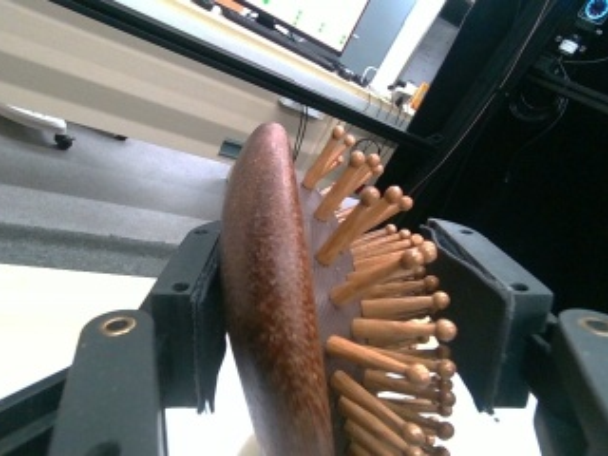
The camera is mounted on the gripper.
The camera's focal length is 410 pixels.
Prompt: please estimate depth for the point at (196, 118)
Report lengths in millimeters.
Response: Roughly 1283mm

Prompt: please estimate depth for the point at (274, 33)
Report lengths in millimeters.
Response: Roughly 1437mm

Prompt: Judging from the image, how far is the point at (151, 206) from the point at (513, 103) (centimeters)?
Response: Roughly 129.2cm

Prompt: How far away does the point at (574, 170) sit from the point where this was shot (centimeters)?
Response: Roughly 119.6cm

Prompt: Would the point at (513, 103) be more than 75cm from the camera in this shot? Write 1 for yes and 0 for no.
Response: 1

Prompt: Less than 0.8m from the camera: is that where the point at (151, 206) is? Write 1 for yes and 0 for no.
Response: 0

